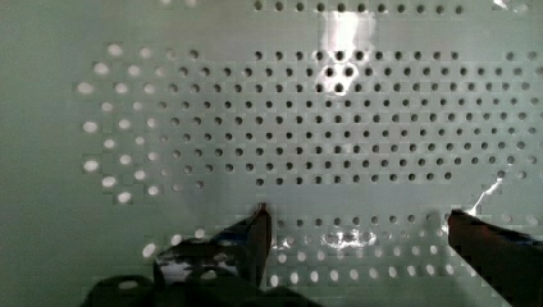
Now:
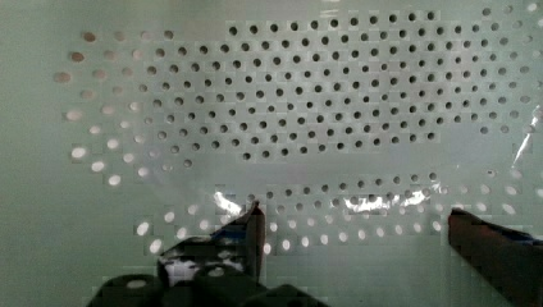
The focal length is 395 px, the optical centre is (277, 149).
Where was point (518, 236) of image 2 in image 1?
on the gripper
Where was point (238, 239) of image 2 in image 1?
on the gripper
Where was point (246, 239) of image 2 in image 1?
on the gripper
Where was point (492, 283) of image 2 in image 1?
on the gripper
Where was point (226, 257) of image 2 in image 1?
on the gripper
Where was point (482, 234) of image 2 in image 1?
on the gripper
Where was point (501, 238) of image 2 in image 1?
on the gripper
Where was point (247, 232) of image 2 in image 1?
on the gripper
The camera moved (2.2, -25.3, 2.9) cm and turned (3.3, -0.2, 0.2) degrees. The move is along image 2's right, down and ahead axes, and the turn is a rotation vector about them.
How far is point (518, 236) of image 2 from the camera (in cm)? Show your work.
Same point in image 1: it moves with the camera, so can't triangulate
Estimated depth ≈ 13.1 cm
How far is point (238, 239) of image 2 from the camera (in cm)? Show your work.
Same point in image 1: it moves with the camera, so can't triangulate
Estimated depth ≈ 12.4 cm
